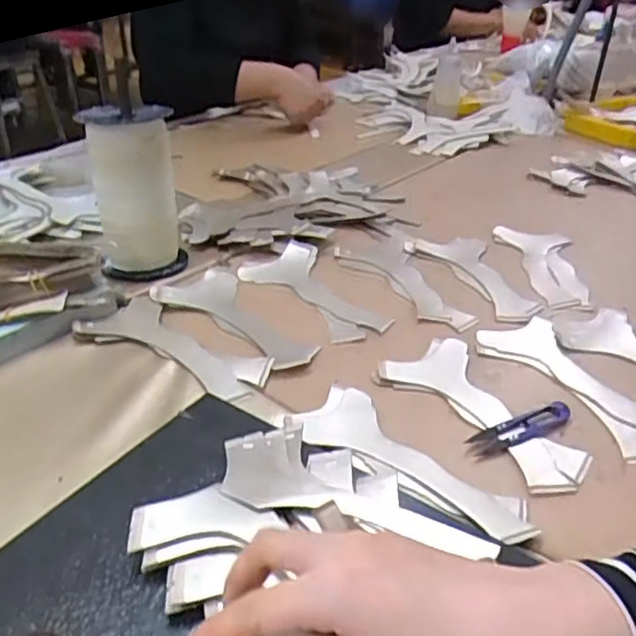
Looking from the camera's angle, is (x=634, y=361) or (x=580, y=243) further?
(x=580, y=243)

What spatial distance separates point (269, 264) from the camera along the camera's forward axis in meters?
0.72

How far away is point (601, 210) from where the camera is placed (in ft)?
2.93

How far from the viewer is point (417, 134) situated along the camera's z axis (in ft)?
3.92

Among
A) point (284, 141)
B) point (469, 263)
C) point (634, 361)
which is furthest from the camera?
point (284, 141)

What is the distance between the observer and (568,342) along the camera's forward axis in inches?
23.85

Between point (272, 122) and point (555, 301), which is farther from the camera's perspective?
point (272, 122)

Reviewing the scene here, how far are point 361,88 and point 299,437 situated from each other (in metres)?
1.27

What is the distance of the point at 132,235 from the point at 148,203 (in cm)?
4.1

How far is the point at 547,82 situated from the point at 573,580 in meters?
1.34

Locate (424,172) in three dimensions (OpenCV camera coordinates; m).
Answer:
(0.174, -0.239, 1.038)

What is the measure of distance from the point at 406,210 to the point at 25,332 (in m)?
0.52

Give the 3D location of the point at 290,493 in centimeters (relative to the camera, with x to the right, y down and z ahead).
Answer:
(-1.7, 10.8, 39.0)

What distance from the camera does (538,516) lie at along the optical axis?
0.43 m

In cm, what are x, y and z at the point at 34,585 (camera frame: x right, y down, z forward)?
(-15.9, 15.0, 35.5)

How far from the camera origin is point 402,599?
243mm

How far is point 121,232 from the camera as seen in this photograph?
68.3 cm

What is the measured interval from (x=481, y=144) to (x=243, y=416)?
0.85 m

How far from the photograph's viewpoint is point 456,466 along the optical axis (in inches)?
18.78

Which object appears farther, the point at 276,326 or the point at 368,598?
the point at 276,326

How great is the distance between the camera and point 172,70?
4.209ft

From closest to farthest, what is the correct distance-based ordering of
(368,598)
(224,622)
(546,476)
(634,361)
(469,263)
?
(368,598) < (224,622) < (546,476) < (634,361) < (469,263)

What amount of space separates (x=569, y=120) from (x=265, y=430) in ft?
3.50
